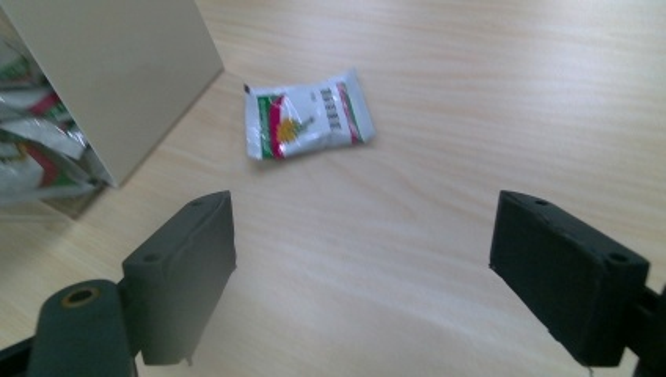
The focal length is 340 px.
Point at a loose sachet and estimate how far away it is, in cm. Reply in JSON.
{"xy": [308, 115], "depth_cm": 22.5}
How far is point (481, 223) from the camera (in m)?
0.18
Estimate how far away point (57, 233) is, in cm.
20.9
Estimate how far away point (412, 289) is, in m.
0.16
